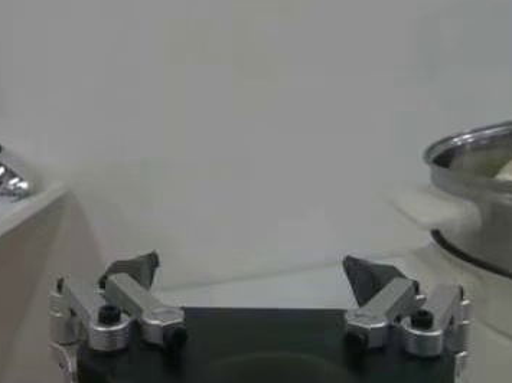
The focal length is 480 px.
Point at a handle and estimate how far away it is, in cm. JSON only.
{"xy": [442, 212], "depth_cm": 37.4}
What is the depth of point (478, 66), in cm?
69.4
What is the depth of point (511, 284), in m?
0.343
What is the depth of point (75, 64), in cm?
73.2
